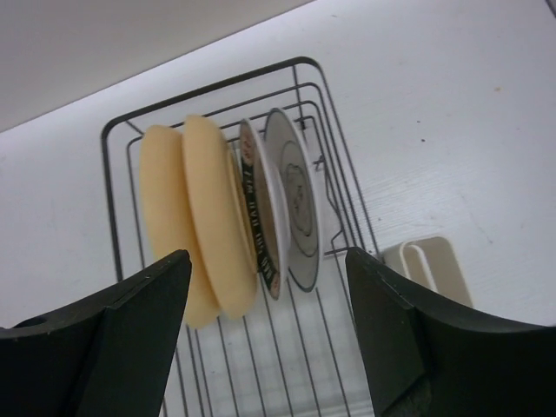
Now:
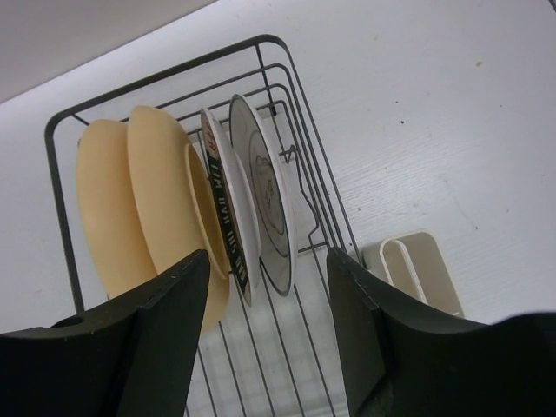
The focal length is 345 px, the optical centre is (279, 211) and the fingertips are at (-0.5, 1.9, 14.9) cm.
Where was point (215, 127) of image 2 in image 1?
[257, 135]
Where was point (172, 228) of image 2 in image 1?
[219, 224]
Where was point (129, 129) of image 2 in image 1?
[183, 133]
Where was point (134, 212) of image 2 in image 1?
[185, 209]
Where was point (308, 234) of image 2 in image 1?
[331, 240]
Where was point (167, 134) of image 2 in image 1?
[213, 140]
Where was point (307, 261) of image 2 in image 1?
[328, 264]
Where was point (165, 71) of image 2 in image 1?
[215, 85]
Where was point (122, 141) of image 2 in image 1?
[176, 144]
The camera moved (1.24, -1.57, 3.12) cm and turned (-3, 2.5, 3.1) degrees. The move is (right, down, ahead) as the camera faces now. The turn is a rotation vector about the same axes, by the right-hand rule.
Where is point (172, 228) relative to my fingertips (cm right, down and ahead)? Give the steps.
Same point in image 1: (219, 224)
Lens distortion: small
With the camera's turn undone = (219, 224) rotated by (3, -2.5, -3.1) degrees = (204, 210)
Disparity in x = 204 - 172 = 32 px
Pixels from centre = 204 - 279 = -75 px
Depth = (focal length * move right - pixels from centre * move ahead) / disparity = (345 * 1.24 - (-75) * 3.12) / 32 = (427.8 - (-234)) / 32 = 661.8 / 32 = 20.7 cm
Right of the camera = (x - centre x) * depth / focal length = (172 - 279) * 20.7 / 345 = -6.4 cm
Down from the camera = (y - centre y) * depth / focal length = (228 - 211) * 20.7 / 345 = 1.0 cm
Offset = (right, down, depth) - fingertips = (-6.4, 1.0, 20.7) - (-0.5, 1.9, 14.9) = (-5.9, -0.9, 5.8) cm
Between the fingers? no
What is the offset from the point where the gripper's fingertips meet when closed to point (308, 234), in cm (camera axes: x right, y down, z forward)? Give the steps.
Same point in image 1: (331, 240)
Lens distortion: small
With the camera's turn undone = (331, 240) rotated by (3, -2.5, -3.1) degrees = (317, 219)
Disparity in y = 219 - 234 = -15 px
Pixels from centre = 219 - 211 = 8 px
Depth = (focal length * move down - pixels from centre * move ahead) / disparity = (345 * (-1.57) - 8 * 3.12) / (-15) = (-541.65 - 24.96) / (-15) = -566.61 / (-15) = 37.8 cm
Right of the camera = (x - centre x) * depth / focal length = (308 - 279) * 37.8 / 345 = 3.2 cm
Down from the camera = (y - centre y) * depth / focal length = (234 - 211) * 37.8 / 345 = 2.5 cm
Offset = (right, down, depth) - fingertips = (3.2, 2.5, 37.8) - (-0.5, 1.9, 14.9) = (3.7, 0.6, 22.9) cm
Between the fingers? no
